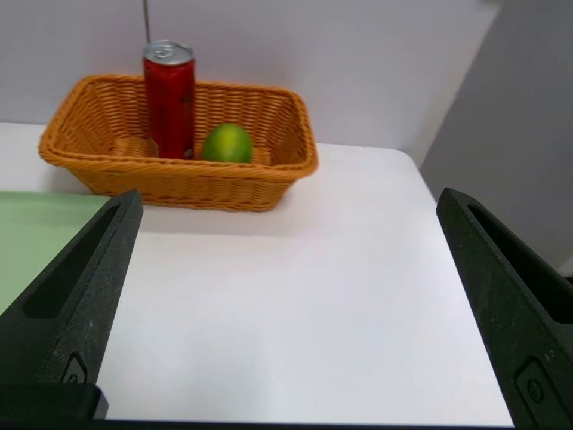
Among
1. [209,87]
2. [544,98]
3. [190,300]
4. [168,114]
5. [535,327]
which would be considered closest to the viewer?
[535,327]

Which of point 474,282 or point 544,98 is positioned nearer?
point 474,282

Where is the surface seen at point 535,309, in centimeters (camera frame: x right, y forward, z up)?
(4.7, 7.7, -1.8)

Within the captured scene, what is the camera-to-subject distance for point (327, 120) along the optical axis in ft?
1.932

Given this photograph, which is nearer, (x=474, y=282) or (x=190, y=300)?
(x=474, y=282)

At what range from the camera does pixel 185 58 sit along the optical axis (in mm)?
409

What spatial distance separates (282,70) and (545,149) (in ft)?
1.639

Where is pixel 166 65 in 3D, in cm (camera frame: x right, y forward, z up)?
(-12.5, 39.3, 15.5)

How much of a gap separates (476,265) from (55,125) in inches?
17.17

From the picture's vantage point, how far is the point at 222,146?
44.9 cm

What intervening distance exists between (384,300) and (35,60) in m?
0.522

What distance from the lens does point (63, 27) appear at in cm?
45.4

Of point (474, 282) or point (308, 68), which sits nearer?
point (474, 282)

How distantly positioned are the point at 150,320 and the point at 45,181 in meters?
0.248

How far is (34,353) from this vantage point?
0.061 m

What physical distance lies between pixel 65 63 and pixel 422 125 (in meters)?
0.517

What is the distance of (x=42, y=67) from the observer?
483 mm

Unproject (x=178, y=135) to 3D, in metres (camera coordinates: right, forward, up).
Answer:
(-0.130, 0.457, 0.096)

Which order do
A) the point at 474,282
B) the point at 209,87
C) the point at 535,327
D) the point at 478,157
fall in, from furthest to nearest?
the point at 478,157 > the point at 209,87 > the point at 474,282 > the point at 535,327

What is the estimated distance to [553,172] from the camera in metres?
0.738

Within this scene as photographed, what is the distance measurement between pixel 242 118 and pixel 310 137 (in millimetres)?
129

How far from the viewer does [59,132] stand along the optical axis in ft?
1.303

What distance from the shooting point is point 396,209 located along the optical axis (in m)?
0.530
